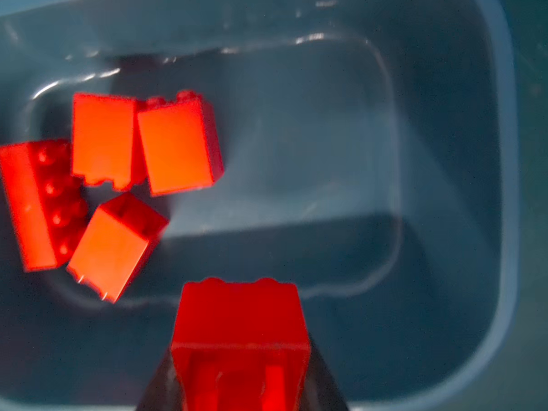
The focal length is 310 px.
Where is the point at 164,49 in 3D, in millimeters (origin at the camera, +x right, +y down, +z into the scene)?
(-58, -77, 149)

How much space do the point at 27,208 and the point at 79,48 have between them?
0.263ft

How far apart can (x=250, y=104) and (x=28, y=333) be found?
0.167 meters

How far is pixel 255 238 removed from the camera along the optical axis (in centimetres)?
18.0

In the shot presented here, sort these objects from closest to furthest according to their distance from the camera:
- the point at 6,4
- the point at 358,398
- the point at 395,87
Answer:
the point at 6,4 < the point at 358,398 < the point at 395,87

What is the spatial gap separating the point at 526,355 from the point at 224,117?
0.207 metres

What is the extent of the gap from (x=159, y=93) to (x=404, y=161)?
0.134m

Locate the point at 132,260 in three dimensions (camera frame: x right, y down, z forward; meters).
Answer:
(-0.073, 0.026, 0.151)

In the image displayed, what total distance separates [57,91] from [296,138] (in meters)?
0.138

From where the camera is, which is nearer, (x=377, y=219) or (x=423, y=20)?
(x=423, y=20)

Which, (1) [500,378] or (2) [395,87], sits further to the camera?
(1) [500,378]

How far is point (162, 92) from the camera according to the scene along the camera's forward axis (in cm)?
15.9

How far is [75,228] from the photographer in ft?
0.523

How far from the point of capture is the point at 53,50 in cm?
12.6

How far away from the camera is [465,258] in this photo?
0.140 m

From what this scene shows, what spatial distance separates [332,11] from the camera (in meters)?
0.137

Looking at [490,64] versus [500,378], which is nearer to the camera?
[490,64]

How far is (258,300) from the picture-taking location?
0.261ft

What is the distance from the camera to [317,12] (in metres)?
0.138

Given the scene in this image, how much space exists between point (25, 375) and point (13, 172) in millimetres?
94

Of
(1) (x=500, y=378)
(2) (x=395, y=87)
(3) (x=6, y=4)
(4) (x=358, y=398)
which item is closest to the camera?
(3) (x=6, y=4)

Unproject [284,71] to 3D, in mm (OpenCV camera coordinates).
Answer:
(5, -66, 158)

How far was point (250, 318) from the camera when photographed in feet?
0.245
